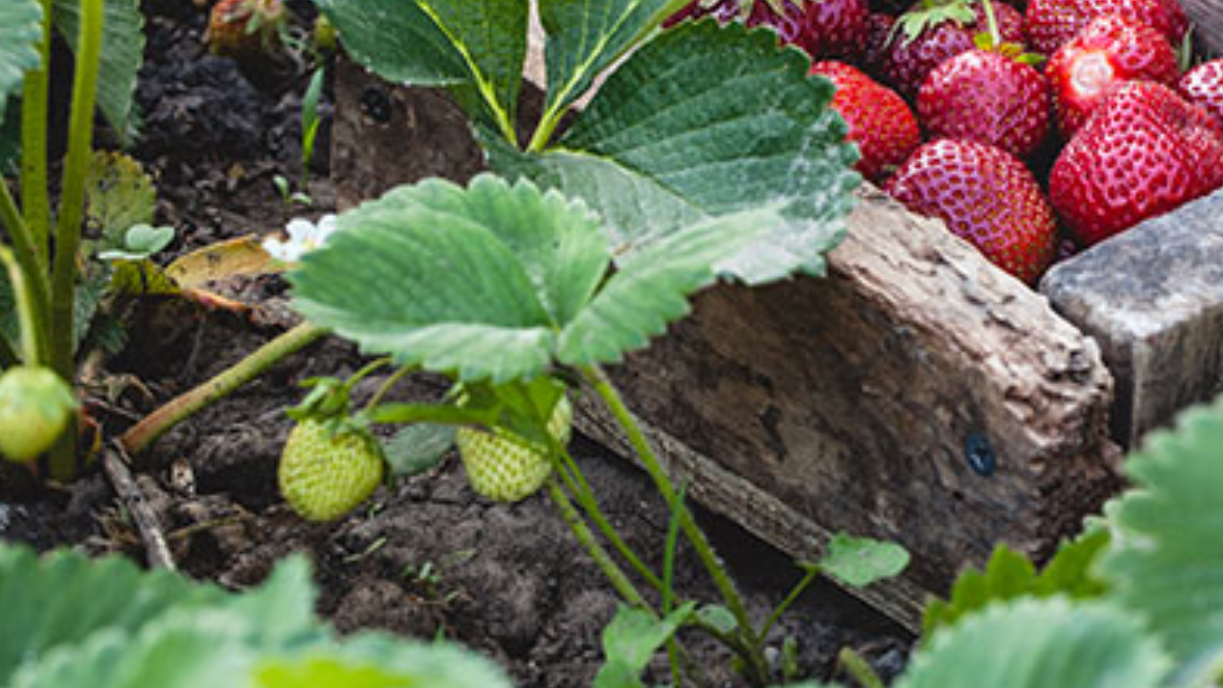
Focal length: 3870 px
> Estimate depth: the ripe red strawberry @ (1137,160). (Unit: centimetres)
79.7 cm
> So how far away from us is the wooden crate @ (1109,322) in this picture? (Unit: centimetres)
75.4 cm
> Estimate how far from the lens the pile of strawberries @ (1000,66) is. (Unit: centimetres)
82.7 cm
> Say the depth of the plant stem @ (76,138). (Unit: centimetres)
72.4 cm
